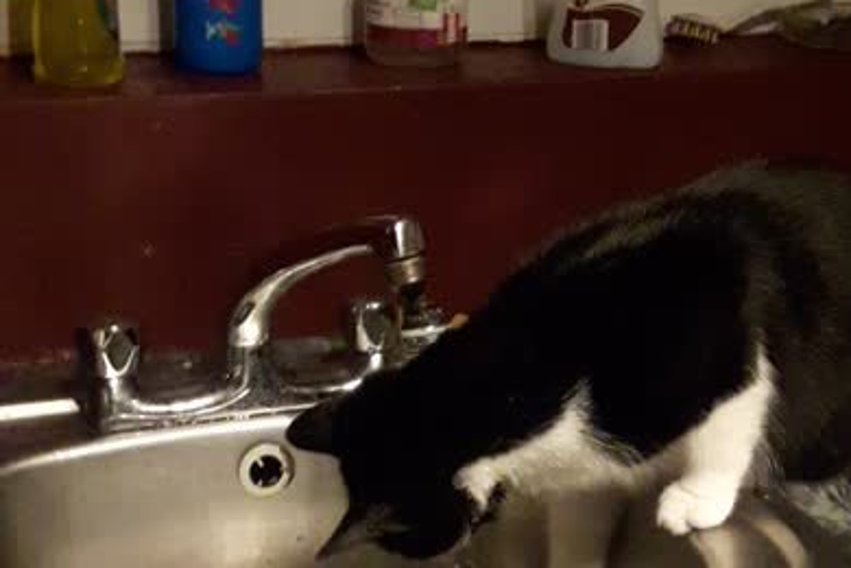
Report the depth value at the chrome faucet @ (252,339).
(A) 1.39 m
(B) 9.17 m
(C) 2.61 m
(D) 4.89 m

A

